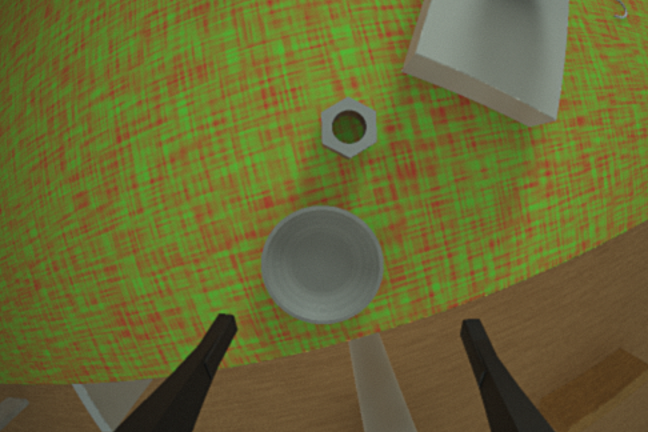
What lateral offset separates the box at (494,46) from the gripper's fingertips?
10.5cm to the right

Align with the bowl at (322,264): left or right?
left

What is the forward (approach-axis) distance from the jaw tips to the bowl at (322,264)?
10.3cm

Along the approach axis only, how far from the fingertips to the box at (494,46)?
12.2cm

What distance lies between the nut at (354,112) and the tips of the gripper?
15.2cm

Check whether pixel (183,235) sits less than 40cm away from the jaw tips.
yes

